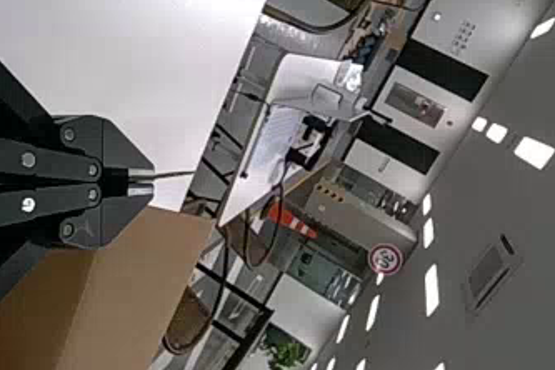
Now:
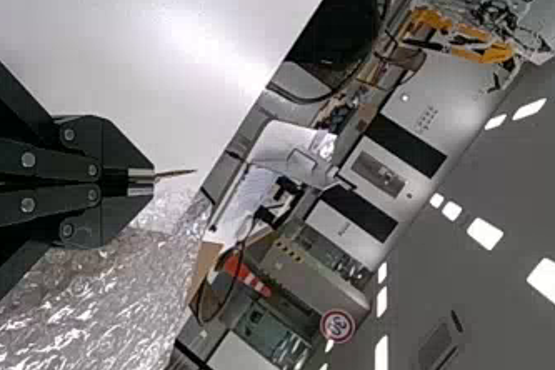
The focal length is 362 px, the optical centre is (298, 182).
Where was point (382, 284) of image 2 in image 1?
[427, 215]
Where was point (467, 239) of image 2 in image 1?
[515, 160]
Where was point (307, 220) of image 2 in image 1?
[345, 161]
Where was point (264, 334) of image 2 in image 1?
[316, 273]
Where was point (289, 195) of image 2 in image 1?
[317, 134]
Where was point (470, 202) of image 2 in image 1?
[517, 122]
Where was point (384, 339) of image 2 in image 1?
[433, 267]
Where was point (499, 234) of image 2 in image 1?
[550, 151]
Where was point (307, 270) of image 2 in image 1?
[350, 210]
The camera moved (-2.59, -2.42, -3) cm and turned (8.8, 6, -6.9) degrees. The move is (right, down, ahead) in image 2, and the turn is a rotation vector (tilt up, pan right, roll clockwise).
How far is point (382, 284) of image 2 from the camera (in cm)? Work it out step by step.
Match in image 1: (427, 215)
Lens distortion: small
Without the rotation = (427, 215) rotated by (-8.8, -6, 6.9) degrees = (381, 283)
Parallax in x = 381 - 382 = -1 px, too small to triangulate
Depth ~ 879.5 cm
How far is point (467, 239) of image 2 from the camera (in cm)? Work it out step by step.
Match in image 1: (515, 160)
Lens distortion: small
Without the rotation = (515, 160) rotated by (-8.8, -6, 6.9) degrees = (466, 238)
Parallax in x = 466 - 467 = -1 px, too small to triangulate
Depth ~ 542.8 cm
